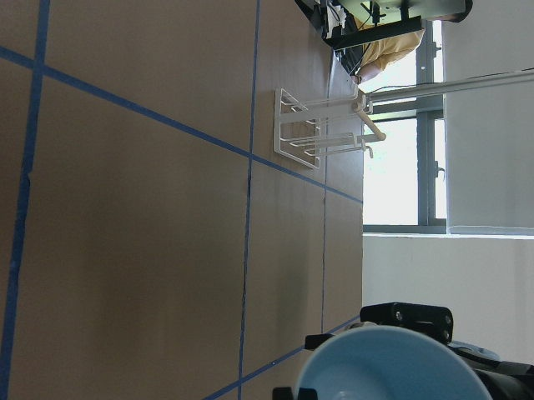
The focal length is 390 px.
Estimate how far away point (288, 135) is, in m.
0.850
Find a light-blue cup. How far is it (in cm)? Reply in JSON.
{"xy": [375, 362], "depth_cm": 25.4}
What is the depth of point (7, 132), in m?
0.341
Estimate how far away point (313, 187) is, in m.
0.979
